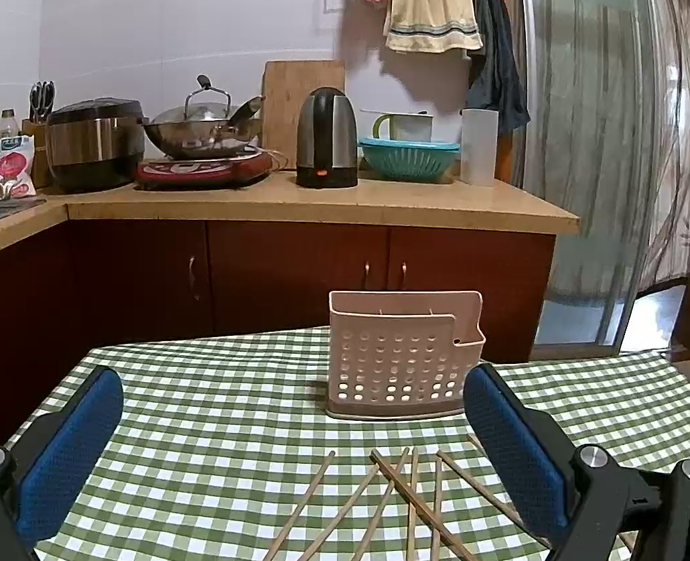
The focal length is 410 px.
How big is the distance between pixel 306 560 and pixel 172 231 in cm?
69.1

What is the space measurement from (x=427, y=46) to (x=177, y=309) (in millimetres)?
1003

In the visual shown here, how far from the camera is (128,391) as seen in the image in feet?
1.61

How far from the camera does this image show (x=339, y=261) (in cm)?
81.8

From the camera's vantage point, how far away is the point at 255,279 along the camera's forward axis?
83.4 cm

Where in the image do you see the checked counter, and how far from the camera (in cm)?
(195, 425), 44.8 cm

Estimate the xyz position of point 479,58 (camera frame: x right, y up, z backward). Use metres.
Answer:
(0.439, 0.672, -1.102)

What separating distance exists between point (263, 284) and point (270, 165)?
404mm

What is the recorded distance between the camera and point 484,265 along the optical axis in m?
0.82

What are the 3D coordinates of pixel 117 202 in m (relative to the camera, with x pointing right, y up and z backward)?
(-0.478, 0.163, -0.767)

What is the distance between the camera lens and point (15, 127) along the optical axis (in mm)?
853

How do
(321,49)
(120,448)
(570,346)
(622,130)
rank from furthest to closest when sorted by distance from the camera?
(570,346)
(622,130)
(321,49)
(120,448)

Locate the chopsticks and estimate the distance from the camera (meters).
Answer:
[408,533], 0.325 meters

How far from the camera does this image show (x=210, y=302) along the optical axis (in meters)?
0.85

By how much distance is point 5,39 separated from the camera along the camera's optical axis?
0.90 metres

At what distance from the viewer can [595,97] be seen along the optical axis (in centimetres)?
141.3

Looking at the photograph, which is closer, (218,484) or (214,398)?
(218,484)

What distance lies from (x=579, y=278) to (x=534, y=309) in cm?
106.6

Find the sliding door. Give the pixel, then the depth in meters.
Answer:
(597,124), 1.453 meters

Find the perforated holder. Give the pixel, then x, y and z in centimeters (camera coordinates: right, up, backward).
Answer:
(402, 358), at (6.6, -8.7, -45.5)

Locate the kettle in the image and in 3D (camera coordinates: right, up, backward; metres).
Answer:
[327,137], at (-0.035, 0.312, -0.869)

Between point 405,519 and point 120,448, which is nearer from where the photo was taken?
point 405,519
